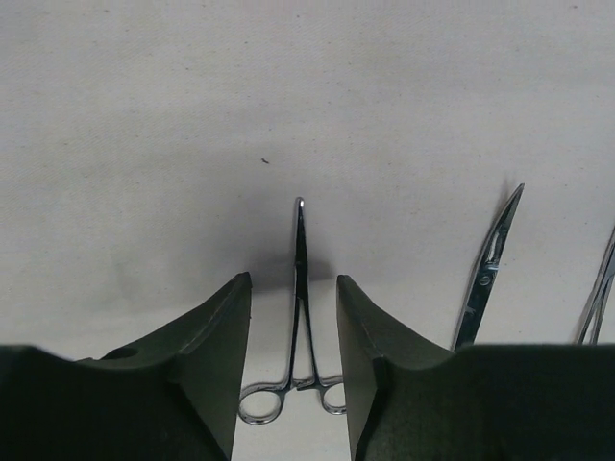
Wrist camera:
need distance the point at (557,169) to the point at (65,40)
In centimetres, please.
17.5
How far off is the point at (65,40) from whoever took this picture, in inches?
4.1
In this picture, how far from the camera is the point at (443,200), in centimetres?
14.8
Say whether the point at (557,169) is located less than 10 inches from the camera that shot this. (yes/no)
yes
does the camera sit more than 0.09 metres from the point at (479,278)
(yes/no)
yes
